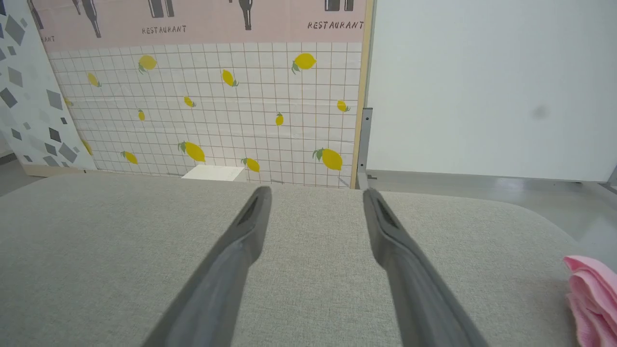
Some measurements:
In this picture, how far from the camera is the point at (291, 259)? Close to 11.4 inches.
Am I right that the point at (47, 182) is closer to the camera than the point at (43, 229), or not? No
From the camera's point of view, which is nearer: the point at (438, 154) or the point at (557, 234)? The point at (557, 234), I think.
Which object, the point at (49, 62) or the point at (562, 278), has more distance to the camera? Looks like the point at (49, 62).
The point at (47, 182) is how far from the point at (562, 278)? They're about 36.1 inches apart.
Could you tell me how far apart the point at (43, 229) and the point at (291, 259) really are? About 15.1 inches, straight-line.
How distant is the point at (557, 234) from the point at (49, 62)? Straight line: 64.9 inches.
